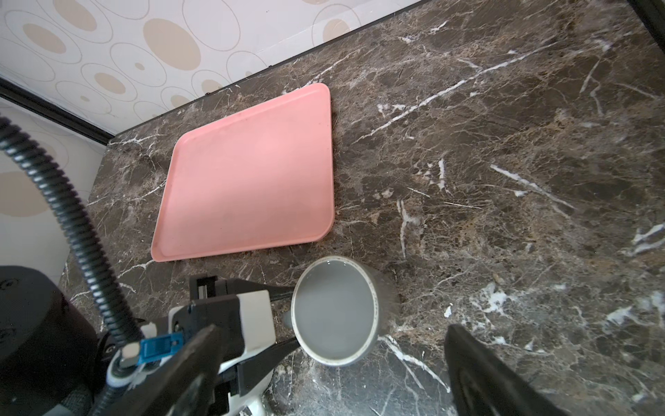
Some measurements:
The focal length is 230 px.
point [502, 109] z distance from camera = 29 cm.
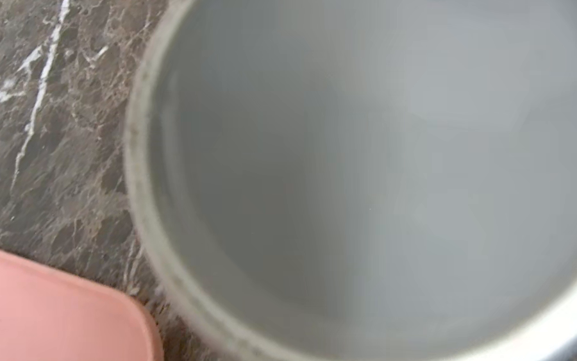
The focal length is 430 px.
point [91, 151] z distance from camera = 25 cm.
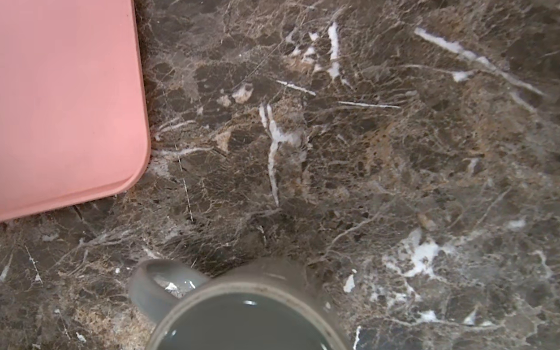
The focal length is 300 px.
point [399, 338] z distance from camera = 19 cm.
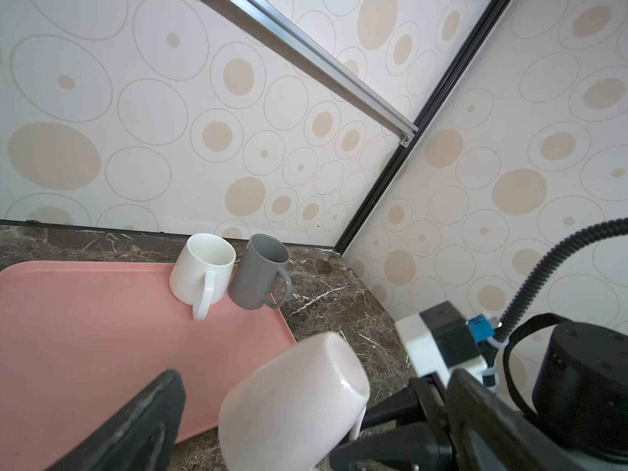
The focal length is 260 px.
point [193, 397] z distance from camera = 34 cm.
